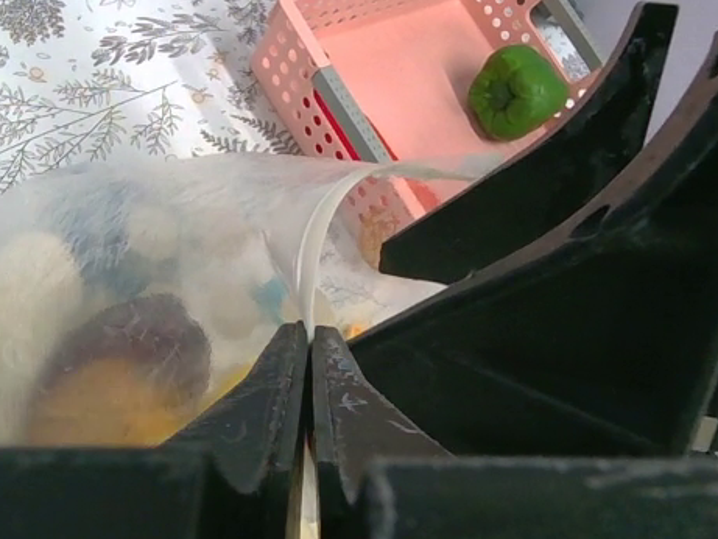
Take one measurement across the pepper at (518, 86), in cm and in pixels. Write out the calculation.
Actual size ≈ 7.4 cm
Edge pixels: (477, 119), (550, 63)
Size in pixels = sqrt((550 - 477)^2 + (119 - 63)^2) = 92 px
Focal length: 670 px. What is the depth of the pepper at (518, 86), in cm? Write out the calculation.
Distance = focal length * actual size / size in pixels = 670 * 7.4 / 92 = 53.9 cm
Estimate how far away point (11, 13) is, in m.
0.431
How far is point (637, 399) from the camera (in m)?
0.132
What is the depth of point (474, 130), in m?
0.594
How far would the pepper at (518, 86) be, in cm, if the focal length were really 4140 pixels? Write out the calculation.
Distance = focal length * actual size / size in pixels = 4140 * 7.4 / 92 = 333.0 cm
